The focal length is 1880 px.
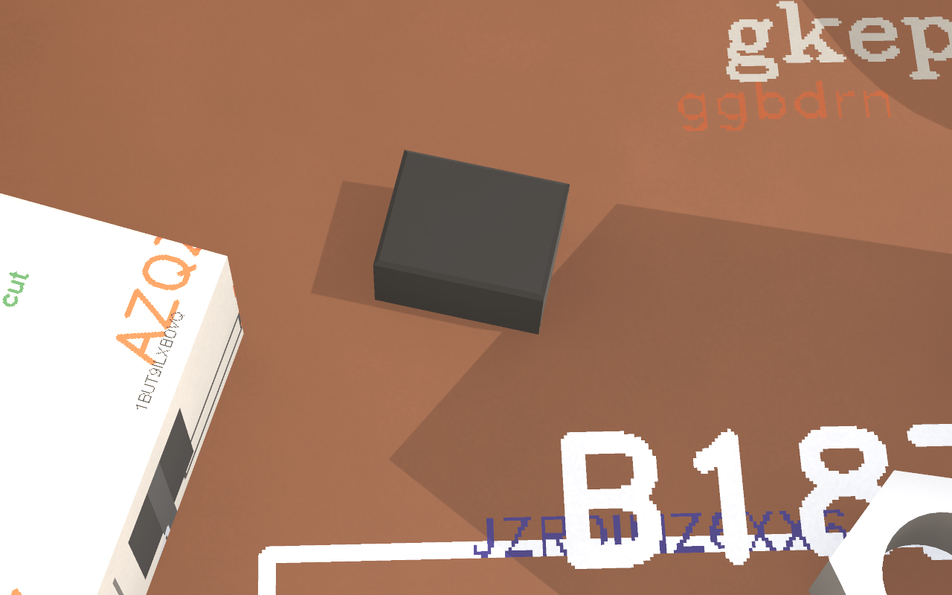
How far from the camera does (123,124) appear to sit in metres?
0.401

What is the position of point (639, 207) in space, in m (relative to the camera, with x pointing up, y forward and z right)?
(0.019, 0.397, 0.035)

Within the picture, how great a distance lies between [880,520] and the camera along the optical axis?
0.348m

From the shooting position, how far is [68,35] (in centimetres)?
41.0

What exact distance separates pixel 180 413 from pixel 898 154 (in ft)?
0.541

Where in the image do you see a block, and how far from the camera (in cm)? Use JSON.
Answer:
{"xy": [470, 242], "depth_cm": 37.2}

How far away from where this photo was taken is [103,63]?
1.337ft

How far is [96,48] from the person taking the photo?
1.342ft

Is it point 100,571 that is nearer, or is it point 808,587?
point 100,571

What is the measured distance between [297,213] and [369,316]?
2.8cm

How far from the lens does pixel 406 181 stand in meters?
0.377

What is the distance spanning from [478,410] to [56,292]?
0.087 meters

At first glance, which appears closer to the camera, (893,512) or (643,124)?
(893,512)

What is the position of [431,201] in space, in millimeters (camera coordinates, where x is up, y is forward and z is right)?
(19, 375, -9)

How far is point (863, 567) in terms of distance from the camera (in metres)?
0.344

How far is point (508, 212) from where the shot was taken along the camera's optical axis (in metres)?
0.375

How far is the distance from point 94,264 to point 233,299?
3.0cm

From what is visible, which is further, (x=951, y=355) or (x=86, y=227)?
(x=951, y=355)
